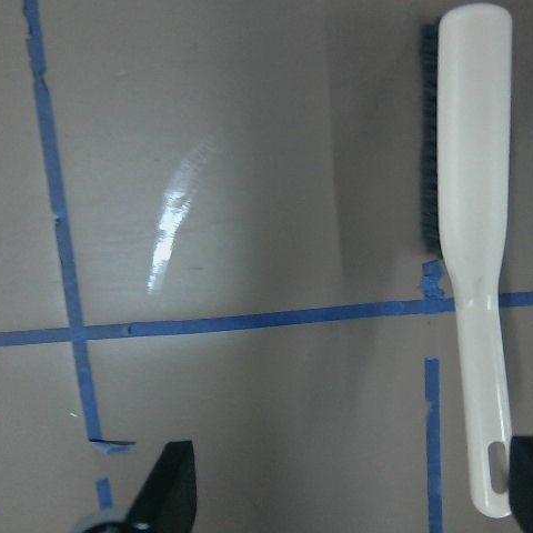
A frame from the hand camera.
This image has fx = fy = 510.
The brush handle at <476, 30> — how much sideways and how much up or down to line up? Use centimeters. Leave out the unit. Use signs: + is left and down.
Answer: (-7, -17)
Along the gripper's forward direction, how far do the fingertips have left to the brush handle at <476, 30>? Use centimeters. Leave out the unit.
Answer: 12
